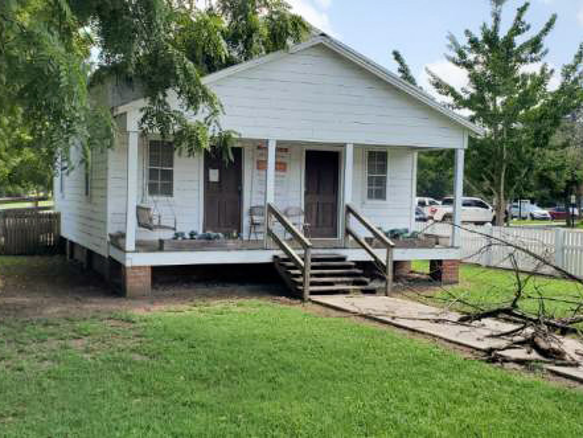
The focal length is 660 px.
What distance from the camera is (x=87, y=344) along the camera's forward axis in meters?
7.30

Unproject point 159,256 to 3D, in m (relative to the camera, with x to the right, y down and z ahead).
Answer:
(-2.25, 0.63, 11.17)

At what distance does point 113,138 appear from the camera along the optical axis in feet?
28.2

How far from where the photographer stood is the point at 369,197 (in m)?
14.9

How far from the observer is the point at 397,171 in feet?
49.5

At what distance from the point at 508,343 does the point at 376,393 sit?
106 inches

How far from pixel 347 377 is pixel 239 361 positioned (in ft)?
3.61

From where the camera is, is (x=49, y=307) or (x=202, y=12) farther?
(x=202, y=12)

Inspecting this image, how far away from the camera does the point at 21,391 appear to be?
545cm

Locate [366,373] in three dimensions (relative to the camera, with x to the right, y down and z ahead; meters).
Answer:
(0.70, 1.44, 6.23)

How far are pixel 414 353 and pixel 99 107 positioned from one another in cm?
484

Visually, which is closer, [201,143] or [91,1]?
[91,1]

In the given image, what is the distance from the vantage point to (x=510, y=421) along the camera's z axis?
16.6ft

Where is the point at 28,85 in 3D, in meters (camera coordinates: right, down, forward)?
(-2.83, -1.44, 7.01)

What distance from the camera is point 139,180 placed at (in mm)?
12710

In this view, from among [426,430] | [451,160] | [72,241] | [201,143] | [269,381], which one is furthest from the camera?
[451,160]

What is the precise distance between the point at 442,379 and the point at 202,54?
10.5 metres

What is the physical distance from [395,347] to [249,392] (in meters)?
2.35

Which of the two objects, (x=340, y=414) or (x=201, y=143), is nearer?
(x=340, y=414)

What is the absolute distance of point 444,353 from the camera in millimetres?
7143

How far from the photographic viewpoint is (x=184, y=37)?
1339 centimetres

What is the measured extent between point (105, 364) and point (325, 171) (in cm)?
883

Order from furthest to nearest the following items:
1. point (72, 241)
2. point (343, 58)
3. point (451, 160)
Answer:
point (451, 160), point (72, 241), point (343, 58)
